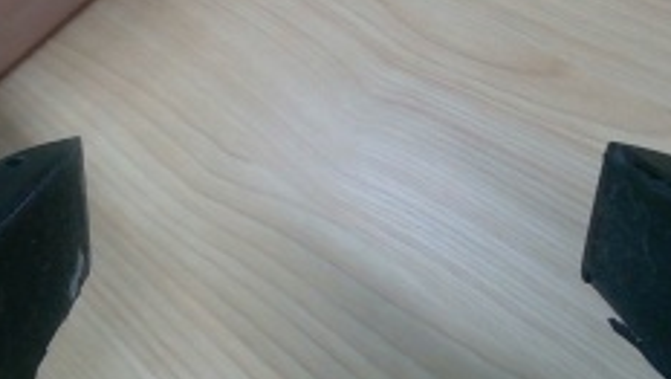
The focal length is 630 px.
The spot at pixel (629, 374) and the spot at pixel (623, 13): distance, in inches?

About 5.1 in

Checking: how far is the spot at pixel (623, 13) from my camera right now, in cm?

About 23.6 cm

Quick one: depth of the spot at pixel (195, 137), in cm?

About 24.1 cm

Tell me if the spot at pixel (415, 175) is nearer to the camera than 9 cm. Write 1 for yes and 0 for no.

0

